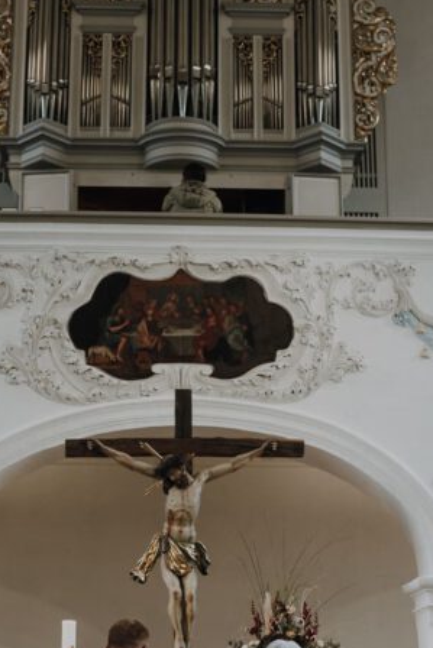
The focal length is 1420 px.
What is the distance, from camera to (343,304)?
9.22 metres

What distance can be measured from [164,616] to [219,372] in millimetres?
3141

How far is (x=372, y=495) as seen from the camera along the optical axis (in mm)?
9122

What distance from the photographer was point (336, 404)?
905cm

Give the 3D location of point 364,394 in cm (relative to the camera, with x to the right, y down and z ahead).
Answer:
(94, 45, 907)

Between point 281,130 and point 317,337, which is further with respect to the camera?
point 281,130

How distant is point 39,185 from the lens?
10.8m

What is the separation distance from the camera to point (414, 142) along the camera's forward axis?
12.6 meters

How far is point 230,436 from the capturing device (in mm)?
10483

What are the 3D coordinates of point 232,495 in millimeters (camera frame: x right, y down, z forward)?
(133, 1417, 11663)

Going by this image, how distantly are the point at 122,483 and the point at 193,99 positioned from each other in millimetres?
3154

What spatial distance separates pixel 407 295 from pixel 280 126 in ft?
7.67

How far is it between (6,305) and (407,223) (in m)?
2.63

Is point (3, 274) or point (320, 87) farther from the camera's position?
point (320, 87)

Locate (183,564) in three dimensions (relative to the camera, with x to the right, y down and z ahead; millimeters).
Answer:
(-199, 1448, 8439)

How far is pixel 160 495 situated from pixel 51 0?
160 inches

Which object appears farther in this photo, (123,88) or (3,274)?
(123,88)

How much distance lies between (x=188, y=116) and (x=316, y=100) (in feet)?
3.26

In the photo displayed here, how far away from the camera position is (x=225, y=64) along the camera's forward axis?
11.2 metres

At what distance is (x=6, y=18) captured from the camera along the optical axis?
1159 cm

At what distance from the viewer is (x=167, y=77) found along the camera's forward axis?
36.2ft
